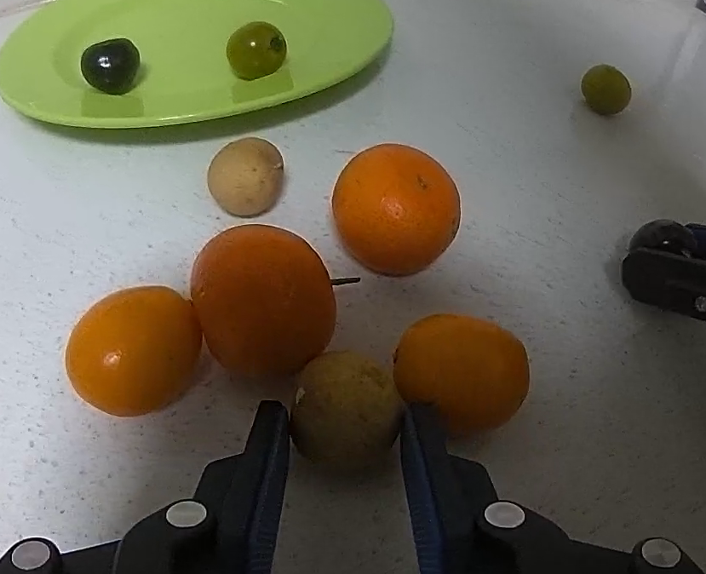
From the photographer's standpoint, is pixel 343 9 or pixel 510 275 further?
pixel 343 9

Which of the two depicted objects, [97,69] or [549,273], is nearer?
[549,273]

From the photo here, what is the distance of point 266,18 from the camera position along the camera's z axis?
0.901 ft

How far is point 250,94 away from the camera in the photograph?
200 millimetres

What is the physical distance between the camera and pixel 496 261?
0.179 metres

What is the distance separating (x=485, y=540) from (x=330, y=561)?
0.055 meters

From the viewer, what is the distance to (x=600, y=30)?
350mm

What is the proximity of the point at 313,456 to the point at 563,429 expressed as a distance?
0.075 metres

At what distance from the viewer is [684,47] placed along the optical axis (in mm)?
375

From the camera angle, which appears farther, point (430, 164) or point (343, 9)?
point (343, 9)

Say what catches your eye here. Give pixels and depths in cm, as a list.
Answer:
- green fruit [255,49]: 21.3 cm
- dark fruit [110,65]: 20.2 cm
- small yellow-brown fruit [347,405]: 11.3 cm
- green plate [325,5]: 27.8 cm

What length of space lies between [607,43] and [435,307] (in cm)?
30.8

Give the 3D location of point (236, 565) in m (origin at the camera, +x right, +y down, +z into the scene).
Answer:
(-0.017, 0.041, 0.068)

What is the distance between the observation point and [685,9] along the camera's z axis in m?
0.475

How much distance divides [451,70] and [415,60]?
0.021 m

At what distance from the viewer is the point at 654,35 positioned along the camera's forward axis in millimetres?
375

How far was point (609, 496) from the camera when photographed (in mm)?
128

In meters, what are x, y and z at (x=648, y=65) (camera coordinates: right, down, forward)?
(0.222, -0.165, 0.322)
